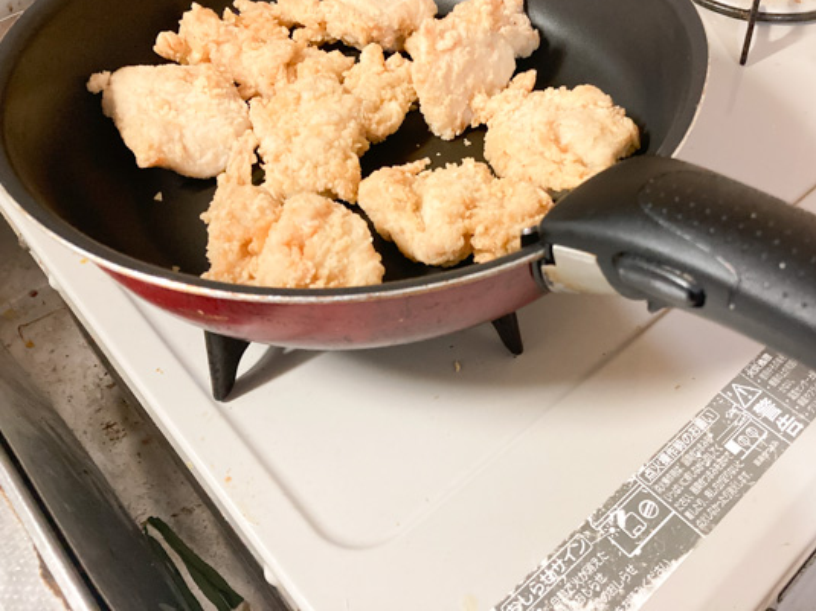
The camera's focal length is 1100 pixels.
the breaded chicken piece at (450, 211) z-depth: 406 mm
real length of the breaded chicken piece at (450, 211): 68 mm
